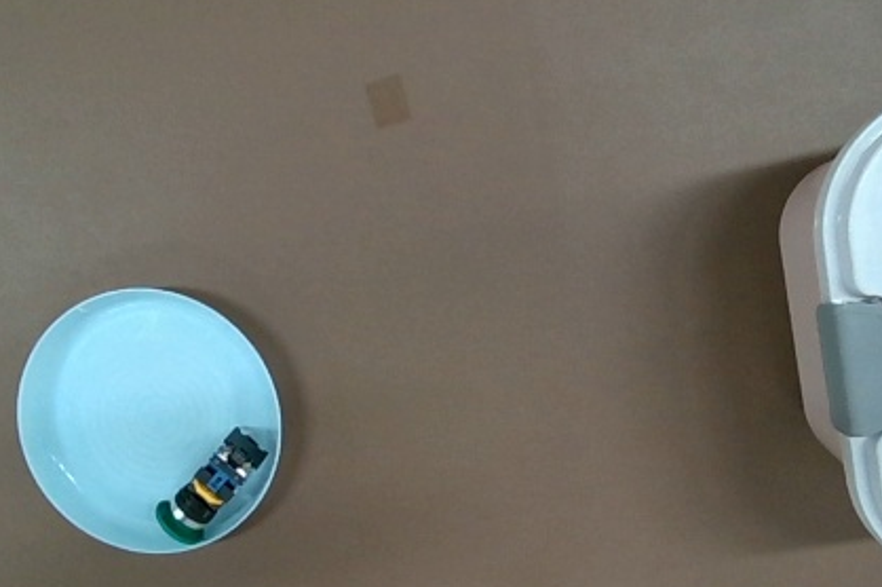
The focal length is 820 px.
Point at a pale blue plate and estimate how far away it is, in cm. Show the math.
Location: (142, 379)
Edges: (17, 421), (281, 421)
Span in pixels = 281 − 17 = 264 px
Actual span ≈ 18.5 cm
Depth = focal length × actual span / span in pixels = 820 × 18.5 / 264 = 57.5 cm
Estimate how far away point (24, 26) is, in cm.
53.9
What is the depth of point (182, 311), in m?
0.56
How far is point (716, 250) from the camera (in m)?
0.53
